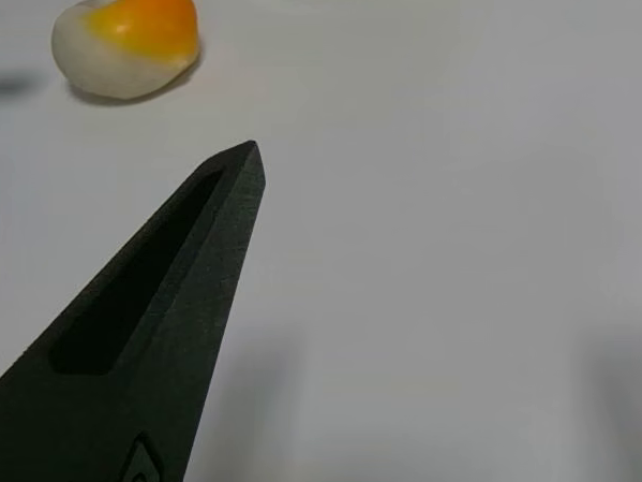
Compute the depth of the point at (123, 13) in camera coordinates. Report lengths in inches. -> 12.4 inches.
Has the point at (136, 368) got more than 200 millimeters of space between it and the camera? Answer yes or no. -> no
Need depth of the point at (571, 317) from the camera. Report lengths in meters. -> The camera is 0.212 meters from the point at (571, 317).
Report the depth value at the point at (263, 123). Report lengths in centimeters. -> 31.2 centimeters.
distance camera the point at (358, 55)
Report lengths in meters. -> The camera is 0.341 meters from the point at (358, 55).
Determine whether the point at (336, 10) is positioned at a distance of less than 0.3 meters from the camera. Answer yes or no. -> no
